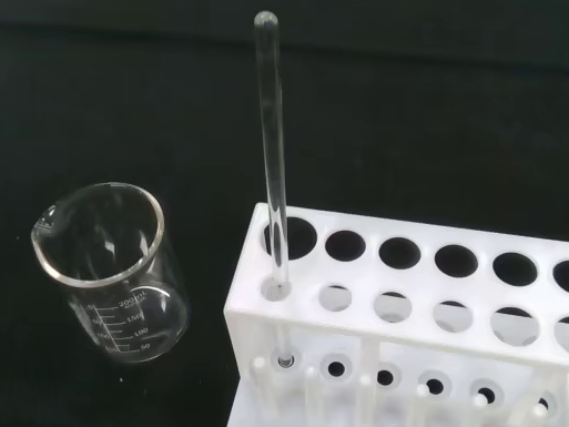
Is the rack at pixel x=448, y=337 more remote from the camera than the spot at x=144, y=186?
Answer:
no
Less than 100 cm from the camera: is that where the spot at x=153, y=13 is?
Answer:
yes
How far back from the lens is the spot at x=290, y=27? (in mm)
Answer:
Measured from the camera, the spot at x=290, y=27 is 608 mm away.
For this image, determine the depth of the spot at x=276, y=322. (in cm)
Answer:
The distance between the lens and the spot at x=276, y=322 is 33.8 cm.
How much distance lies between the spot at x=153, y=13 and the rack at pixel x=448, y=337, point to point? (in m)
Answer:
The Euclidean distance from the spot at x=153, y=13 to the rack at pixel x=448, y=337 measures 0.445 m.
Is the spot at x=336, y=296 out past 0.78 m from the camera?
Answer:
no
